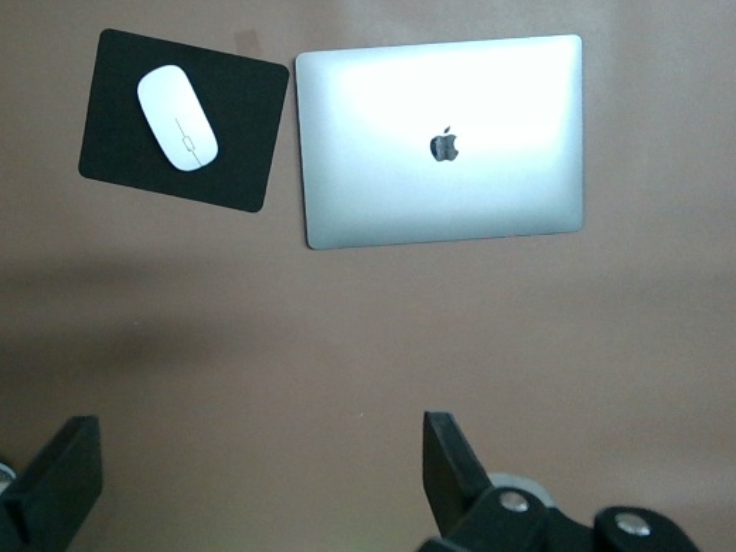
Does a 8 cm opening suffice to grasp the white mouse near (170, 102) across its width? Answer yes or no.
Yes.
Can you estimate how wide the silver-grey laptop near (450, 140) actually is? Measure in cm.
About 20.8 cm.
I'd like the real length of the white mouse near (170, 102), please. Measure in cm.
About 11.0 cm.
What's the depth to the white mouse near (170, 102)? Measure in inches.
About 22.4 in.
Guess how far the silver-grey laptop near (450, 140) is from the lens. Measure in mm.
About 584 mm.
